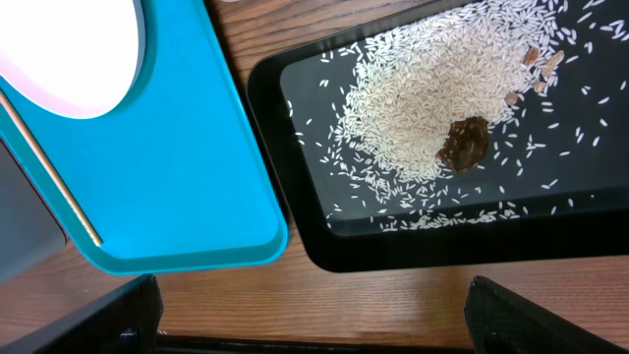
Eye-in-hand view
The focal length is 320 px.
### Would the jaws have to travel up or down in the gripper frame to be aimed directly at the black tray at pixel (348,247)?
down

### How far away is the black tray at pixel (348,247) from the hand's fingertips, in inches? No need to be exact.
8 in

